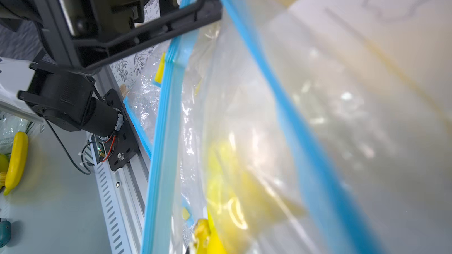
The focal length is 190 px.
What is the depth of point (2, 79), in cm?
25.7
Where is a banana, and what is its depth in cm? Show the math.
Pixel: (19, 151)
Edge pixels: (11, 189), (23, 132)
Size in the image = sqrt((23 - 11)^2 + (189 - 132)^2) = 58 px
Physical size ≈ 16.4 cm
Depth = focal length * physical size / size in the image = 190 * 16.4 / 58 = 53.7 cm
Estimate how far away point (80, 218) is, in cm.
36.9
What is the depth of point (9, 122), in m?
0.65
